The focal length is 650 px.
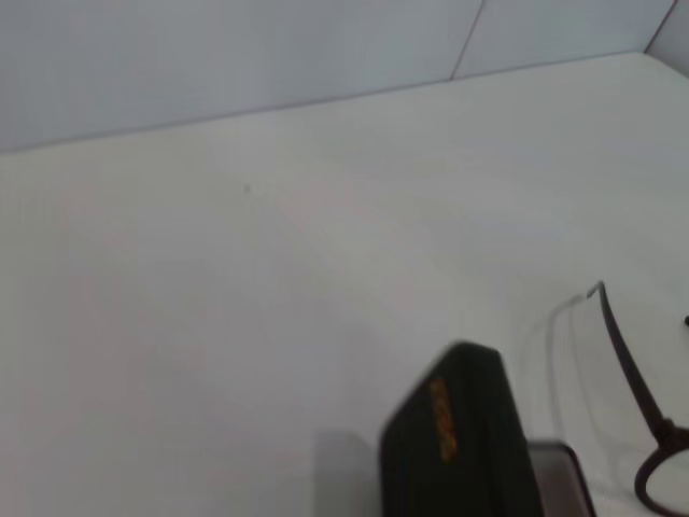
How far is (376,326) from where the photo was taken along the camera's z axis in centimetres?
33.1

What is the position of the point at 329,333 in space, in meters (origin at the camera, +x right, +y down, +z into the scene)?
(-0.004, 0.035, 0.318)

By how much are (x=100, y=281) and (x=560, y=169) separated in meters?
0.36

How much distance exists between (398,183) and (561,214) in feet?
0.40

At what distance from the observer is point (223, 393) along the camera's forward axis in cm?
27.7

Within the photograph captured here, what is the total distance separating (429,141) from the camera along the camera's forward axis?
48.3cm

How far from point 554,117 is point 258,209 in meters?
0.32

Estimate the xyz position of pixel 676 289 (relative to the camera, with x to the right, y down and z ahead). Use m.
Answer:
(0.221, 0.018, 0.431)

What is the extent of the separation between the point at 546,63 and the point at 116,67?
1.447ft

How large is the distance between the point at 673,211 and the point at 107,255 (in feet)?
1.36

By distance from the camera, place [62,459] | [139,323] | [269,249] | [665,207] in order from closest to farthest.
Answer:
1. [62,459]
2. [139,323]
3. [269,249]
4. [665,207]

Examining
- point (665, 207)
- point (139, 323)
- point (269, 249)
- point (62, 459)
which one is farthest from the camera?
point (665, 207)

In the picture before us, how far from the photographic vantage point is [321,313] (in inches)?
12.85

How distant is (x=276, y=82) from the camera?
0.43 m

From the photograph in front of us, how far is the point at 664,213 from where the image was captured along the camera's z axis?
0.50 m

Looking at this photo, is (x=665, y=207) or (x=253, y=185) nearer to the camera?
(x=253, y=185)

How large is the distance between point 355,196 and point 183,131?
0.11 meters

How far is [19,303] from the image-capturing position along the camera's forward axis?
0.924 feet

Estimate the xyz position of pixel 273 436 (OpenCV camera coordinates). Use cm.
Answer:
(-2.6, 7.2, 26.8)

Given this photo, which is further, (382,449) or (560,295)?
(560,295)

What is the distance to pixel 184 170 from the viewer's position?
1.245 ft

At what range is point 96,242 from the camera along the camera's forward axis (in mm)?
319

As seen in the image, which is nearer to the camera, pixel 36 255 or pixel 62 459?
pixel 62 459
